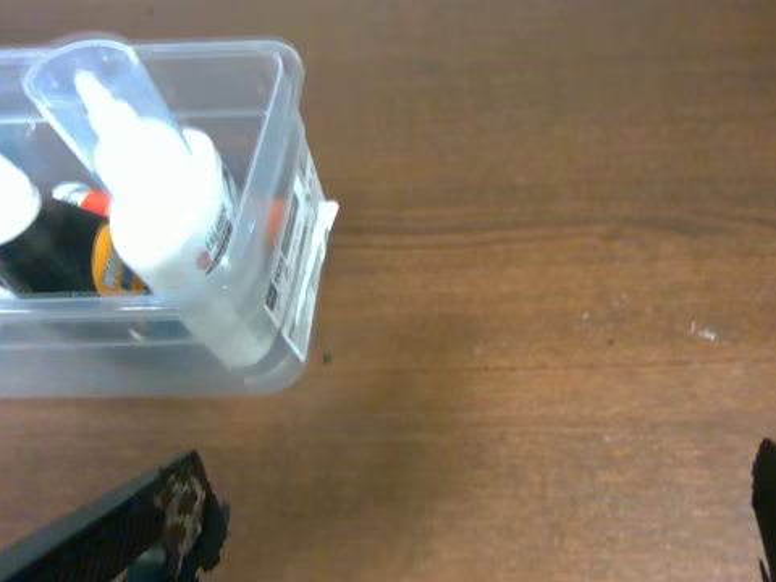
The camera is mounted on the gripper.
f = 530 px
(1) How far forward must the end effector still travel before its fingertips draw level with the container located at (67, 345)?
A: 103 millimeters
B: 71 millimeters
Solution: A
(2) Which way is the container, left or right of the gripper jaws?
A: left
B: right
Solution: A
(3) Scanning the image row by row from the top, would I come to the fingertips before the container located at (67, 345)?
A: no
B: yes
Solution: A
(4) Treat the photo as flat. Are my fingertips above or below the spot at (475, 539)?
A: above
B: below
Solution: A
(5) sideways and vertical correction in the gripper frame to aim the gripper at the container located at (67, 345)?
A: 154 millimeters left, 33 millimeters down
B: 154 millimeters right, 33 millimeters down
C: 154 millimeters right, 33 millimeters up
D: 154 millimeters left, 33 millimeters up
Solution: A
